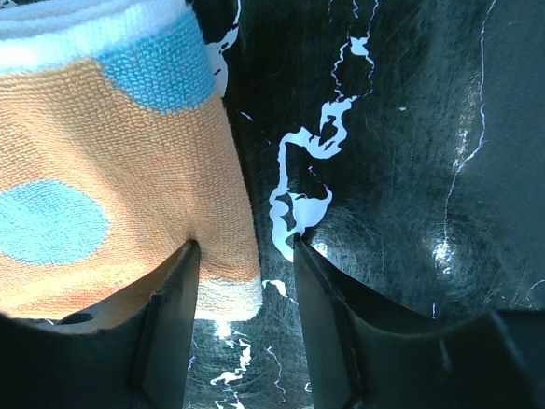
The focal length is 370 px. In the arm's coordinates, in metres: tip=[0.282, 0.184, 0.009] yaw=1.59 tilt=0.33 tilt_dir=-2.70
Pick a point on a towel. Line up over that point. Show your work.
Towel: at (93, 159)
Going straight down, the gripper lands at: (245, 250)
Error right in the image ~ -0.046 m
Error up in the image ~ 0.047 m
Image right, in the arm's axes = (cos(yaw), sin(yaw)) = (cos(1.59), sin(1.59)) = (-0.019, 1.000)
Image up, in the arm's axes = (-sin(yaw), cos(yaw)) = (-1.000, -0.019)
Move = error right * image right + error up * image up = -0.046 * (-0.019, 1.000) + 0.047 * (-1.000, -0.019) = (-0.046, -0.047) m
New position = tip + move = (0.282, 0.184) + (-0.046, -0.047) = (0.236, 0.137) m
Length of the move = sqrt((-0.046)**2 + (-0.047)**2) = 0.066 m
Lined up already (within 0.02 m)? 0.066 >= 0.02, so no
